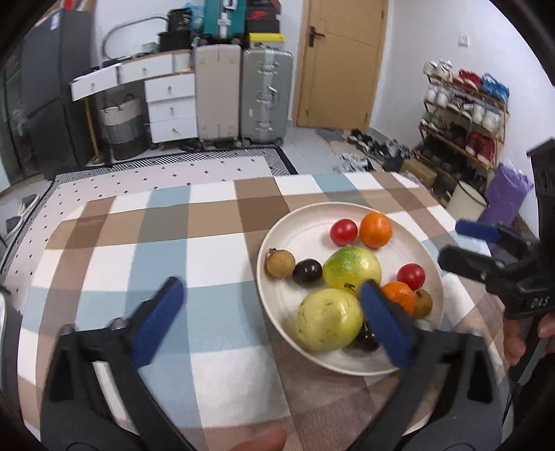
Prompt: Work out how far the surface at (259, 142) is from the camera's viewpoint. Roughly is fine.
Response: approx. 1496 millimetres

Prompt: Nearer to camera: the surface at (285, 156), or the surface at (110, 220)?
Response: the surface at (110, 220)

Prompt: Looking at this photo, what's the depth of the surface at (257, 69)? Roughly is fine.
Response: approx. 1144 millimetres

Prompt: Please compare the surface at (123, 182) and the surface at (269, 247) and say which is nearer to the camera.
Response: the surface at (269, 247)

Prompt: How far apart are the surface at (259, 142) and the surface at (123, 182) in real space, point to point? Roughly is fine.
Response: approx. 988 millimetres

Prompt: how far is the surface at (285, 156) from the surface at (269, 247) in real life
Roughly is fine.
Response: approx. 1315 millimetres

